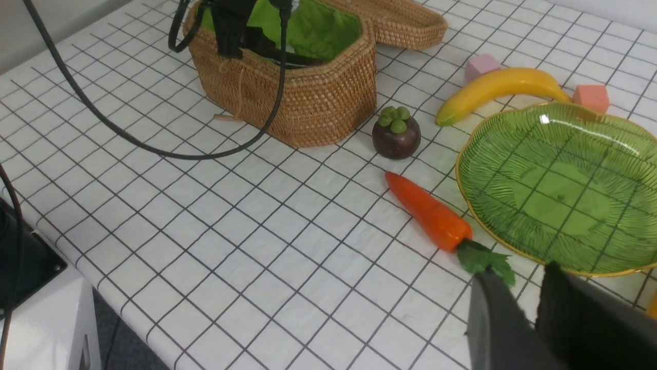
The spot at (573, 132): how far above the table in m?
0.017 meters.
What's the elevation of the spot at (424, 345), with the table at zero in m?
0.000 meters.
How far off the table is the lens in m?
0.468 meters.
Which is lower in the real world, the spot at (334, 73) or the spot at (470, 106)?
The spot at (470, 106).
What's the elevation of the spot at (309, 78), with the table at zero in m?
0.116 meters.
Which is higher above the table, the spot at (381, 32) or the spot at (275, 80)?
The spot at (275, 80).
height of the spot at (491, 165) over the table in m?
0.000 meters.
